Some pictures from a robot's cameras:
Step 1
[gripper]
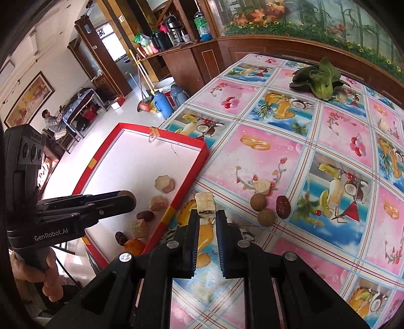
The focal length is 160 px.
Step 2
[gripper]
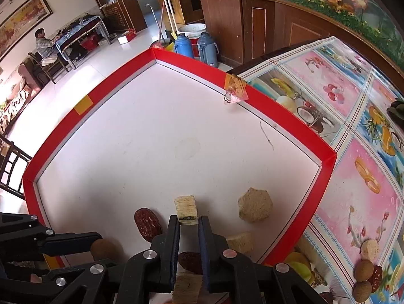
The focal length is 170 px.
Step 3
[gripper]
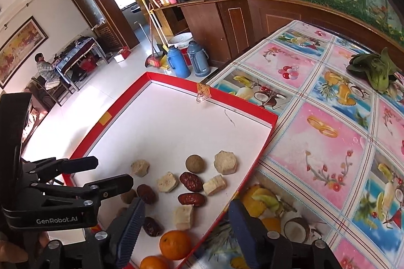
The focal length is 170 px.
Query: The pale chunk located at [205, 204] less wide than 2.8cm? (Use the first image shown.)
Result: yep
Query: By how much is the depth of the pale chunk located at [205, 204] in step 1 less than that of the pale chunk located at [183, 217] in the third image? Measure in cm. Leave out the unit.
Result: 5.4
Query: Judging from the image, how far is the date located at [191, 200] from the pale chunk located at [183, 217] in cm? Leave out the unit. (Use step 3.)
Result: 2.5
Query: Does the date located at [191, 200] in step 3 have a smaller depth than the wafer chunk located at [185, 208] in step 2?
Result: nope
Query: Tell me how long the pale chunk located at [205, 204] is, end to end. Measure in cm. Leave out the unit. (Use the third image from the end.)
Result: 2.2
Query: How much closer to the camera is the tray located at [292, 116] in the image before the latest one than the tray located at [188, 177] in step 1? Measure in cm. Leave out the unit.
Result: 9.0
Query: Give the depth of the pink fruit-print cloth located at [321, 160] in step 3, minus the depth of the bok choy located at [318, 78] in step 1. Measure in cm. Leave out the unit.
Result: -4.0
